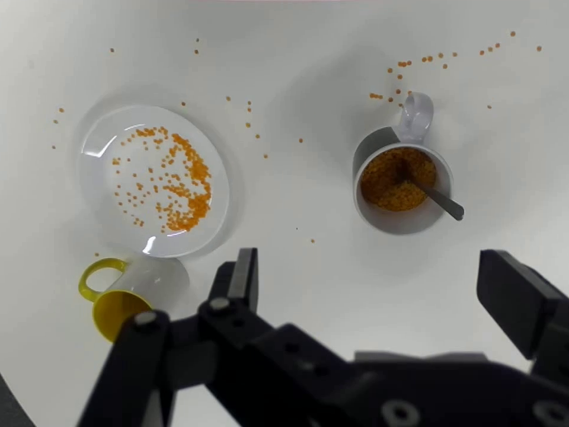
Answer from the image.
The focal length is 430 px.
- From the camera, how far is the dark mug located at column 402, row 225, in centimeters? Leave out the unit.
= 45.2
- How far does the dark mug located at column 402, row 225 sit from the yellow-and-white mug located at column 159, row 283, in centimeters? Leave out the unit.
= 28.1
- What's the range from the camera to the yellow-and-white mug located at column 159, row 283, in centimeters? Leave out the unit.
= 50.0
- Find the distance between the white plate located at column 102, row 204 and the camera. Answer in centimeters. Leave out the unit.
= 52.5
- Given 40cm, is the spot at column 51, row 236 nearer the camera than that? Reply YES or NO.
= NO
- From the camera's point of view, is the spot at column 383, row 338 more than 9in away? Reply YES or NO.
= YES
